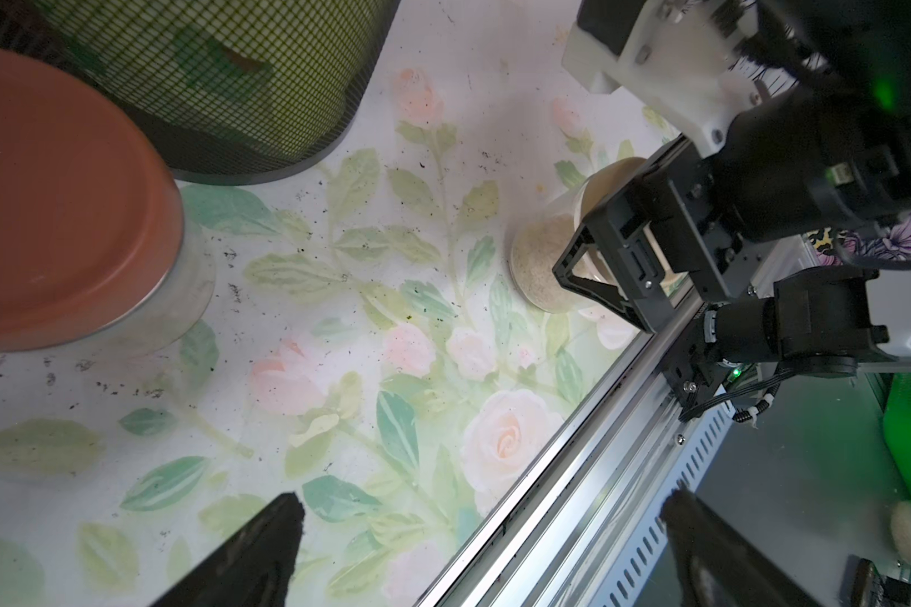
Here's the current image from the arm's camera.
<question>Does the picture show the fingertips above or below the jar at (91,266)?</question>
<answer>below</answer>
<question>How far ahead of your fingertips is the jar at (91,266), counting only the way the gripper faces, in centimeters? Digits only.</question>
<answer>4.6</answer>
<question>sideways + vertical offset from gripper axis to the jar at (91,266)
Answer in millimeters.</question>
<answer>left 124; up 45</answer>
